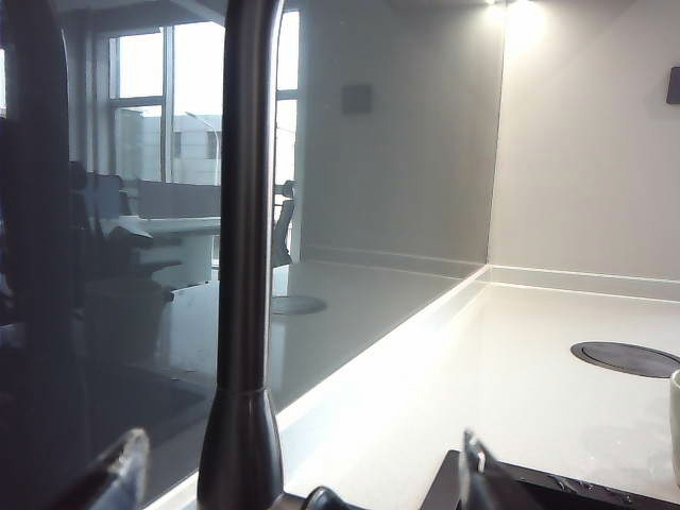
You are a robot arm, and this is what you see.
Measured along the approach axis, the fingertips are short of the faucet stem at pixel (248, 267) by 11.7 centimetres.
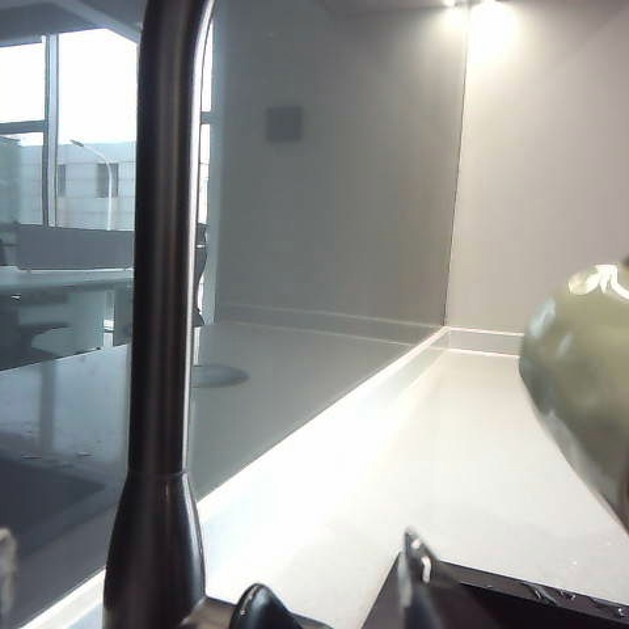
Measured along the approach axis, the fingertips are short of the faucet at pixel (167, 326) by 12.5 centimetres.
